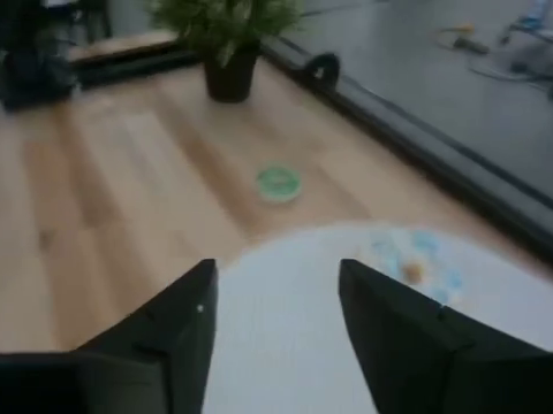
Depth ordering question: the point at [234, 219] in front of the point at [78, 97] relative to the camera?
yes
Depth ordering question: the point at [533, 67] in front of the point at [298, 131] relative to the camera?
no
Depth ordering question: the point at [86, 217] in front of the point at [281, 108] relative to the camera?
yes
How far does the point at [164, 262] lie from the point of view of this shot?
330 mm
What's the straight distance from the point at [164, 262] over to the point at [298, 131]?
258 mm
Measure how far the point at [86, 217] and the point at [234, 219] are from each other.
149 mm
